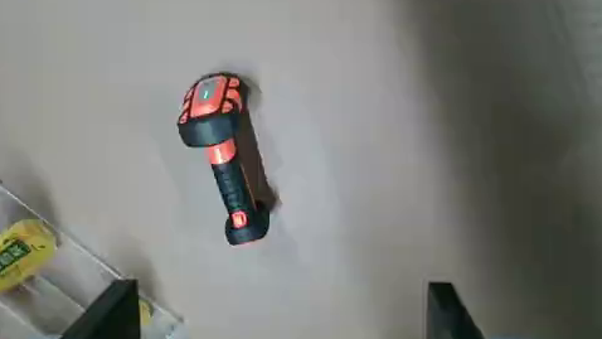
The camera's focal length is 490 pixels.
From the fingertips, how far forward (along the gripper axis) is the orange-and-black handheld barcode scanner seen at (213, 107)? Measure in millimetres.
376 millimetres.
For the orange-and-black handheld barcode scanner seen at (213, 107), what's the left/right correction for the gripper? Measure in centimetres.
Left: 10.4 centimetres.
